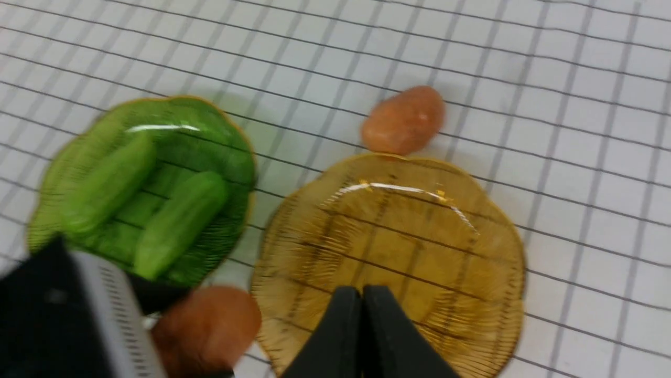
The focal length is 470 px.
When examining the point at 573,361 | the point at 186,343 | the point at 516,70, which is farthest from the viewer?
the point at 516,70

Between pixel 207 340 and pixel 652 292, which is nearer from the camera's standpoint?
pixel 207 340

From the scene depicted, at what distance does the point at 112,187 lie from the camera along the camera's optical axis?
19.77 inches

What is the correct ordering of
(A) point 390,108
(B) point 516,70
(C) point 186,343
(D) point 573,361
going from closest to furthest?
(C) point 186,343 → (D) point 573,361 → (A) point 390,108 → (B) point 516,70

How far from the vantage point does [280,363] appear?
1.384ft

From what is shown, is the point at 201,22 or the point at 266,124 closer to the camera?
the point at 266,124

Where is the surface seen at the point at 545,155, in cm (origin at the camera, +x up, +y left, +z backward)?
(4.3, -20.5, -49.0)

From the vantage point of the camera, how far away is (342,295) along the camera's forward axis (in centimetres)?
11.0

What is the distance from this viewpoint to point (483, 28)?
561 millimetres

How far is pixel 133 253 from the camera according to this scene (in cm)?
51.2

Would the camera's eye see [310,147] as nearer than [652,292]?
No

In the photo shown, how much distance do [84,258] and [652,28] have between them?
1.954 feet

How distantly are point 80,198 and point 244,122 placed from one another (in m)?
0.190

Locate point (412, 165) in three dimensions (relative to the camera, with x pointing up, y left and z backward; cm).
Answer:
(3.2, -6.7, -47.4)

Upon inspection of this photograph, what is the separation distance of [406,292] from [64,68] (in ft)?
1.762

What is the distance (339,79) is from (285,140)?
3.94 inches

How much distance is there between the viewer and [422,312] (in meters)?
0.448

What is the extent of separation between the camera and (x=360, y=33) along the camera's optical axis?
0.585 metres

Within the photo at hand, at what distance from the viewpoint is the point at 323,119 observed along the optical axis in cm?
54.6

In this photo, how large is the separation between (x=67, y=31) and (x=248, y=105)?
311 millimetres

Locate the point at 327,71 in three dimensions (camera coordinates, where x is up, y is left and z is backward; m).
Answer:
(0.152, 0.022, -0.571)

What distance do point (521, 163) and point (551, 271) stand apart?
0.375 ft

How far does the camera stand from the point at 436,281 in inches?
17.99
